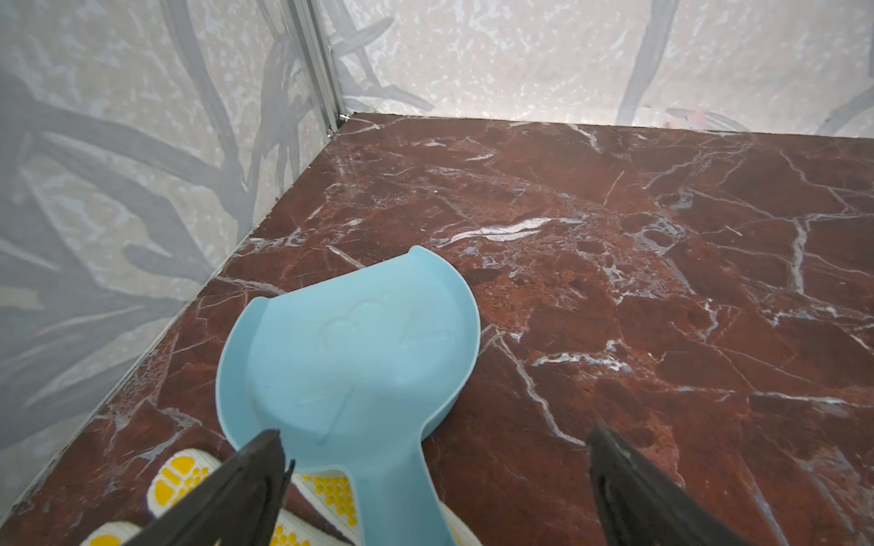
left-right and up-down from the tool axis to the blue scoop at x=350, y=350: Left by 5.3 cm, down by 3.8 cm.
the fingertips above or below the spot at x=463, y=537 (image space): Above.
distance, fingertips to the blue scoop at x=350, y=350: 10.8 cm.
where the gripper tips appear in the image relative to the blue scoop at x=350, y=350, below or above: Below.
